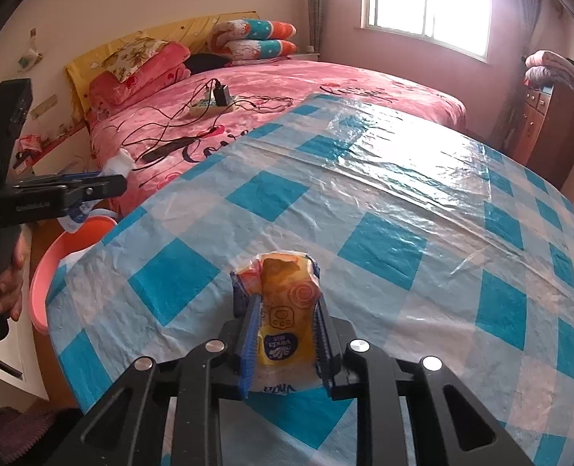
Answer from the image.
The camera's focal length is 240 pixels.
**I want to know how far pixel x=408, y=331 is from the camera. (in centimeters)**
12.2 cm

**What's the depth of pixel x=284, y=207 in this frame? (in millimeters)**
200 mm

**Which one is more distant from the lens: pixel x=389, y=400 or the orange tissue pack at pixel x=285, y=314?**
the orange tissue pack at pixel x=285, y=314

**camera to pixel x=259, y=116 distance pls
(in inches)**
24.8 in

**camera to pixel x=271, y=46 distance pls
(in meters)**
1.622 m

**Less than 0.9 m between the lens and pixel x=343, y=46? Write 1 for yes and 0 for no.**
0

